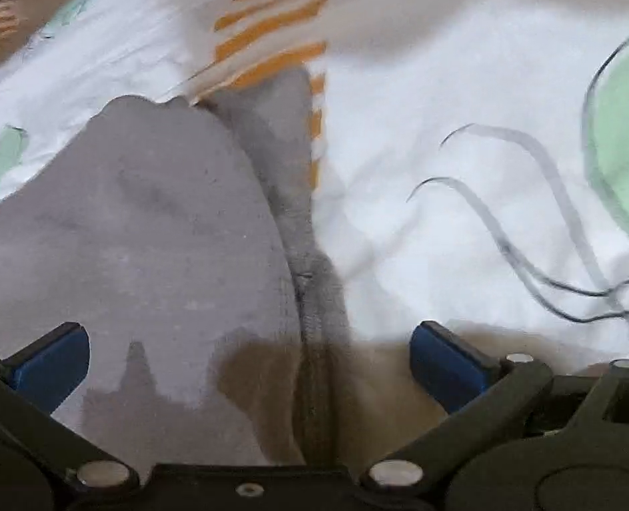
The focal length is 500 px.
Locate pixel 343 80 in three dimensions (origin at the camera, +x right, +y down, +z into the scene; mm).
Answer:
(16, -86, 235)

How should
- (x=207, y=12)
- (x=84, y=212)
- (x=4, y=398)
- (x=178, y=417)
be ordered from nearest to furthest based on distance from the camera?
1. (x=4, y=398)
2. (x=178, y=417)
3. (x=84, y=212)
4. (x=207, y=12)

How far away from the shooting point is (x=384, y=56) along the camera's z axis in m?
0.229

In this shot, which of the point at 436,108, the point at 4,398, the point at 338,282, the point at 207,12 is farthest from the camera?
the point at 207,12

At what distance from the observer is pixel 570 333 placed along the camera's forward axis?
119mm

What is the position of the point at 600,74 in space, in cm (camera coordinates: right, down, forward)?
(11.4, -6.7, 16.2)

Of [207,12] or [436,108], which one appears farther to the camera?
[207,12]

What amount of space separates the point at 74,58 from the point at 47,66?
6.8cm

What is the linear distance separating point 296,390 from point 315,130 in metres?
0.124

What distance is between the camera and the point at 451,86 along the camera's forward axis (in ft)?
0.639

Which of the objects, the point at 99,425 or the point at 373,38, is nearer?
the point at 99,425

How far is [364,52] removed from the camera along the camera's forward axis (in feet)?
0.788

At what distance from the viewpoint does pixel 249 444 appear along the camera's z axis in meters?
0.134

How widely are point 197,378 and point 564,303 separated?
0.363ft

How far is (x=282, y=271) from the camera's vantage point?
17.0cm

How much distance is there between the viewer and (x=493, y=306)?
5.37 inches

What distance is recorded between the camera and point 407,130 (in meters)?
0.193

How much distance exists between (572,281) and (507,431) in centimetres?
7.0

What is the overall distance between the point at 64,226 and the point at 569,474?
0.238m

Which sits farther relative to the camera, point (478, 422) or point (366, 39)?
point (366, 39)

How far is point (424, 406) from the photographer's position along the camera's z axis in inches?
5.06

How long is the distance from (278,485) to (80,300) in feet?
0.561

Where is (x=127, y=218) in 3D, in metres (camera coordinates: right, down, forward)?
(-0.081, -0.015, 0.206)
